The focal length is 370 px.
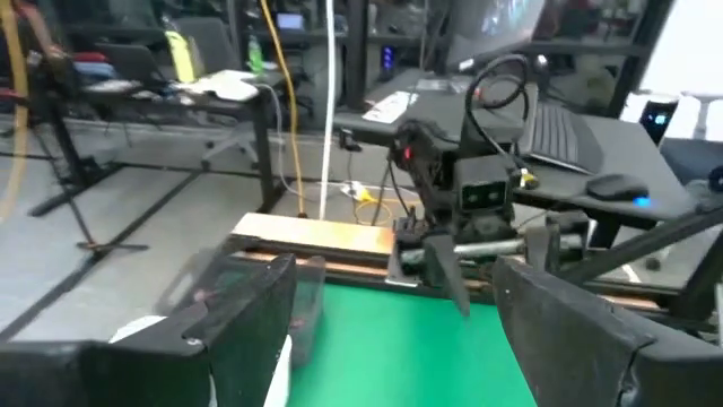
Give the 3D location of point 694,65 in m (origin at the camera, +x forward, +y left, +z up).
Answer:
(2.293, -2.081, 0.898)

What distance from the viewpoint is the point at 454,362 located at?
1.539 ft

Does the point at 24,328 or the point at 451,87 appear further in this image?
the point at 24,328

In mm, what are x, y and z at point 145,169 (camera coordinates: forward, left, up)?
(2645, 1601, 277)

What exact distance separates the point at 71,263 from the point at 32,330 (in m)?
0.404

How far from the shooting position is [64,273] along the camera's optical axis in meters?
1.744

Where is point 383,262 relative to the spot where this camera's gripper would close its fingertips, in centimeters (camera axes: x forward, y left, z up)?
(50.4, -2.1, -7.4)

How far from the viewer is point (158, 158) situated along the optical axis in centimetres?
276.0

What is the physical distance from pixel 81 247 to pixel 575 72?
11.829ft

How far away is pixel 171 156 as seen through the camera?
9.192 feet

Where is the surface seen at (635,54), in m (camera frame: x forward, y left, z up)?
(2.632, -1.967, 1.107)

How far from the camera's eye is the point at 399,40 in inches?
110.92

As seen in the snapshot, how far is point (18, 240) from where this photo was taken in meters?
1.939

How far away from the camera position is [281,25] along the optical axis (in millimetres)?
2957

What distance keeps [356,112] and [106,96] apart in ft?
4.755

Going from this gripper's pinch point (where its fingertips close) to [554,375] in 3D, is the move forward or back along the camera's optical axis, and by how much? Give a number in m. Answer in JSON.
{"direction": "back", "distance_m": 0.027}

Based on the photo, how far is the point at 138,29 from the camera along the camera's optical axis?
9.589 ft

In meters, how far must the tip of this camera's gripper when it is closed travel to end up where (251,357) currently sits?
0.049

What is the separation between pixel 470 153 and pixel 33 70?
6.760ft

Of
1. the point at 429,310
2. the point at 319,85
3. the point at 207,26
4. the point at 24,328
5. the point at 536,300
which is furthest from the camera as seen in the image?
the point at 319,85

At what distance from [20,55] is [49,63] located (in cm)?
9.0

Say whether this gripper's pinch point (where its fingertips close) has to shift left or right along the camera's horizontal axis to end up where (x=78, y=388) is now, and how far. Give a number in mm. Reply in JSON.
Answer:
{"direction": "left", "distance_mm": 41}

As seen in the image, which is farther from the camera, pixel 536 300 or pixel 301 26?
pixel 301 26

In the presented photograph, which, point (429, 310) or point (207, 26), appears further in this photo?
point (207, 26)

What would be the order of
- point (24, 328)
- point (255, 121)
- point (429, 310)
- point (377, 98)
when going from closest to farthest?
point (429, 310)
point (377, 98)
point (24, 328)
point (255, 121)

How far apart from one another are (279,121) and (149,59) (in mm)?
690

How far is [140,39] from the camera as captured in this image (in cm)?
295.7
